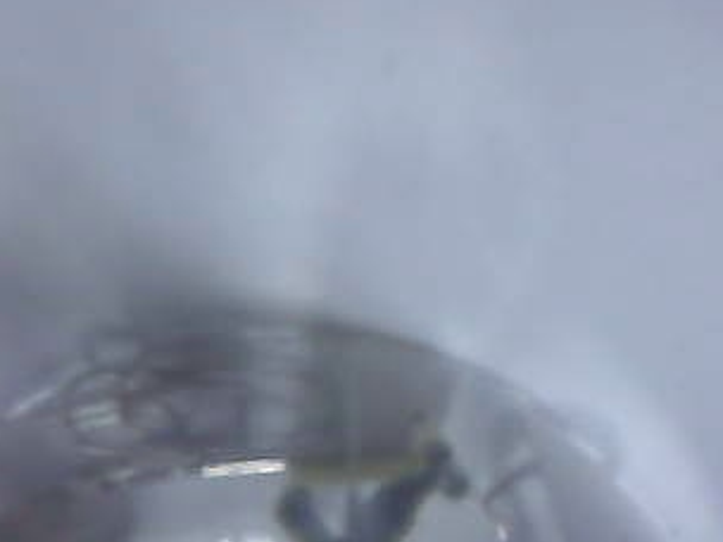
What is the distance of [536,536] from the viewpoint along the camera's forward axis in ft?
0.390

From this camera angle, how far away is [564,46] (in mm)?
108

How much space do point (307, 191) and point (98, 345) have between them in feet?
0.091

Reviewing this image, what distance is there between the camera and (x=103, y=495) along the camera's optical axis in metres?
0.111

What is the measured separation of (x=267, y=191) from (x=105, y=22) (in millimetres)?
23

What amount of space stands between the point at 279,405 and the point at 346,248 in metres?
0.018

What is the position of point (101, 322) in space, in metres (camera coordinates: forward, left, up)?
(0.116, 0.027, -0.005)

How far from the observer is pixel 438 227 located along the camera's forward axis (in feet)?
0.370

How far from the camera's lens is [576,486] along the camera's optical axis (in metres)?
0.121

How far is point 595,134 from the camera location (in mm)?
110

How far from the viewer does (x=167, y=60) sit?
0.355 feet

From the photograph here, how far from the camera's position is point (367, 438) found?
0.375 ft

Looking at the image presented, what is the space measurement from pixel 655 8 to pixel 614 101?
10 millimetres

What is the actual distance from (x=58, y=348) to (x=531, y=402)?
51mm

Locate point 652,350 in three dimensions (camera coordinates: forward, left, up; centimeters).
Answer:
(11.7, -3.2, -0.9)

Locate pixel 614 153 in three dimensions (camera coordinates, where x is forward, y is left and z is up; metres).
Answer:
(0.111, -0.026, 0.012)

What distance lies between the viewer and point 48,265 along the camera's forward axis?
11.4cm
